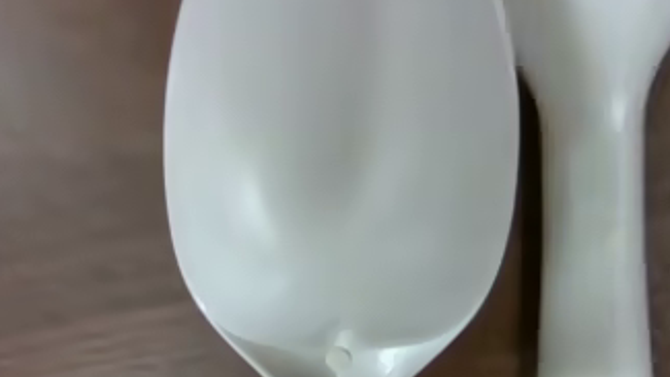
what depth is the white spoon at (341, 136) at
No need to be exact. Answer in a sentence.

Its depth is about 8 cm.

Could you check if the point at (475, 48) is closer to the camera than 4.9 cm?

nope

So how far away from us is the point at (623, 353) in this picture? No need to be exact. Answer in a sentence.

It's 9 cm away.

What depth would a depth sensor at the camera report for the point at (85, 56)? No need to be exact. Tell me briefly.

9 cm or so.

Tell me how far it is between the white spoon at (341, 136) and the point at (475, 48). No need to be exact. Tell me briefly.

Around 2 cm, point to point.

